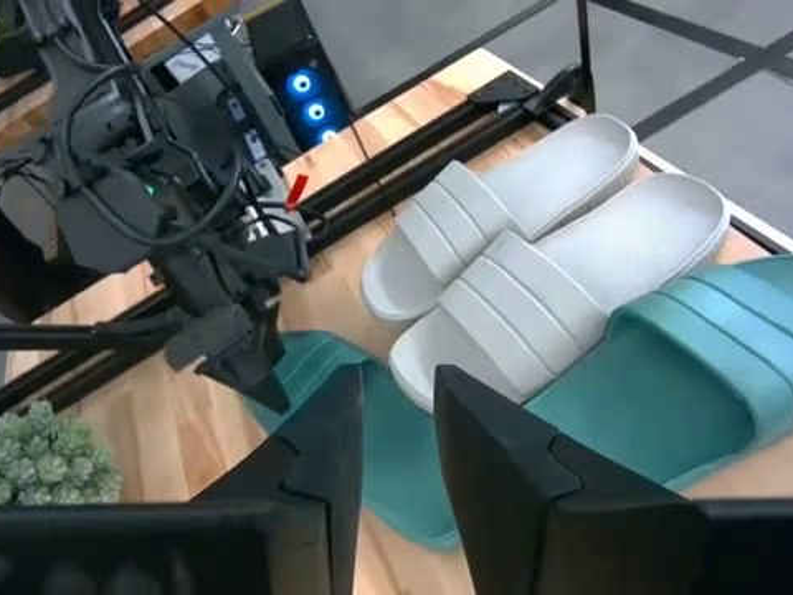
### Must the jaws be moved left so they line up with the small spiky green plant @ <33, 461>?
yes

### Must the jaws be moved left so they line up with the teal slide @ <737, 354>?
no

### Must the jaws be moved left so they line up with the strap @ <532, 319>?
no

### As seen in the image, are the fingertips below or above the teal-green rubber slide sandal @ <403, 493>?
above

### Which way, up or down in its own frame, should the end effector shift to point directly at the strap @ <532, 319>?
down

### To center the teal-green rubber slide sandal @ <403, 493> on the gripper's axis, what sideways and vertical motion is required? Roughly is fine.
right: 1 inch, then down: 9 inches

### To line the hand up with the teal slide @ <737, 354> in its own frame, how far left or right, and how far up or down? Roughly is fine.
right: 7 inches; down: 3 inches

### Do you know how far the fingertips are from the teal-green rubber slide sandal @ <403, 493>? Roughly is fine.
12 inches

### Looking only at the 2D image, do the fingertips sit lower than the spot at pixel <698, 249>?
yes

